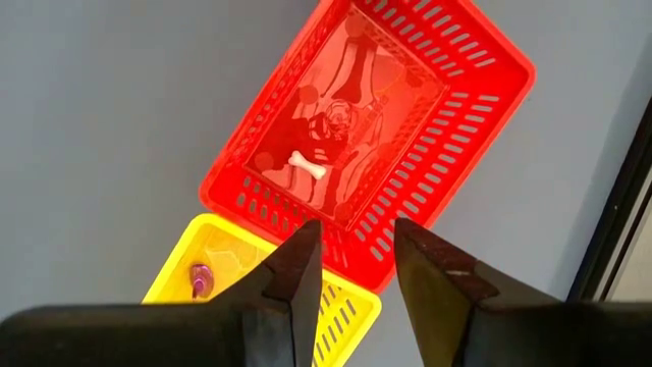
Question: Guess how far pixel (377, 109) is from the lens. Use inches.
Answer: Around 8.6in.

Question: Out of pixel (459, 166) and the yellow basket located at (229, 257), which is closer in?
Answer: It looks like pixel (459, 166) is nearer.

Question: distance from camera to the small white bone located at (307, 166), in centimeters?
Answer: I'd say 21.2cm.

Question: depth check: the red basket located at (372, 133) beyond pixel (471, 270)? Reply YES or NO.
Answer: YES

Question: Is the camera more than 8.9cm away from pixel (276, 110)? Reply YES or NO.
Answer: YES

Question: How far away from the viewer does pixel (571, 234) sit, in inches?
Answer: 10.9in or so.

